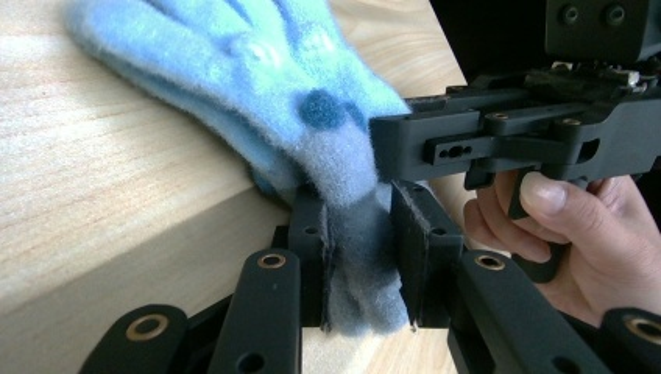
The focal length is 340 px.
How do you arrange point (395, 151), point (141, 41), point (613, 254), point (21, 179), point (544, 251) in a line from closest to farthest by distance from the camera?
1. point (21, 179)
2. point (141, 41)
3. point (395, 151)
4. point (613, 254)
5. point (544, 251)

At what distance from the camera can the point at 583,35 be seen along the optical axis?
0.153m

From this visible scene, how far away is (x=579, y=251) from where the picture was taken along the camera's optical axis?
15.2 cm

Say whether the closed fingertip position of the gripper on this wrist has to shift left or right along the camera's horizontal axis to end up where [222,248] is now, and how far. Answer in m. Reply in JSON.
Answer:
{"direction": "left", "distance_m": 0.040}

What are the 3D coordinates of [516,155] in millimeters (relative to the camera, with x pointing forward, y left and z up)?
(121, -68, 11)

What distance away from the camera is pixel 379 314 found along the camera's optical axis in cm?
8.9

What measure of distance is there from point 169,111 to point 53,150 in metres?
0.030

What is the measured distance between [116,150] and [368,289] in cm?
7.2

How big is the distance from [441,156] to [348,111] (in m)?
0.037

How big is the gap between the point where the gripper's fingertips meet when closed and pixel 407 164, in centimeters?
2.3

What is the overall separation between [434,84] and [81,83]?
0.858 ft

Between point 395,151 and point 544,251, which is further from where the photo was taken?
point 544,251

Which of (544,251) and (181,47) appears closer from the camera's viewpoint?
(181,47)

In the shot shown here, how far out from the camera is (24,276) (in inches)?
2.42

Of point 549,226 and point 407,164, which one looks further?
point 549,226

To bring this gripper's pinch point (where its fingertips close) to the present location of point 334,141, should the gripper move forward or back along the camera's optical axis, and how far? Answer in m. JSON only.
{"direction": "back", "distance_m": 0.021}

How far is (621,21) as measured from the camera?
0.138 metres

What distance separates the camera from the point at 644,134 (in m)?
0.130

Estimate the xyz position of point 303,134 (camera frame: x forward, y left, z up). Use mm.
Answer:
(102, 8, 16)

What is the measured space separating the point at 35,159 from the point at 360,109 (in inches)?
3.52

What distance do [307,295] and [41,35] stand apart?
3.31 inches

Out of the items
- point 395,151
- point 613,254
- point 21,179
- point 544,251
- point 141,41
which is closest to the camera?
point 21,179

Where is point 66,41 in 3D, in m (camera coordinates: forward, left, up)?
(0.079, 0.062, 0.034)

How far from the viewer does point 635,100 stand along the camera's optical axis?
0.125 meters

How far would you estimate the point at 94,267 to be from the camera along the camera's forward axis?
0.229 feet

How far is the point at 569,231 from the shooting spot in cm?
14.1

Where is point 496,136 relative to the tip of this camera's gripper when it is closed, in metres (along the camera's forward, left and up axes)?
(0.008, -0.049, 0.025)
